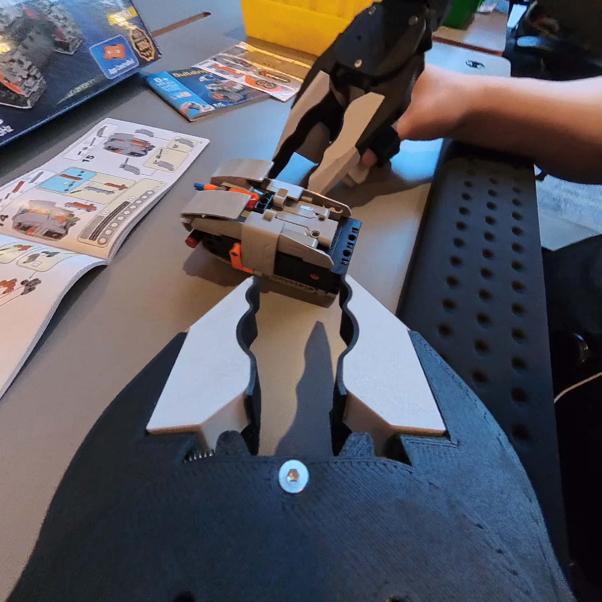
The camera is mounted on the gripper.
The camera sees the spot at pixel (471, 5) at a depth of 559 millimeters.
Out of the spot at pixel (584, 384) and the spot at pixel (188, 420), the one further from the camera is the spot at pixel (584, 384).
The spot at pixel (3, 334) sits 154 millimeters from the camera.
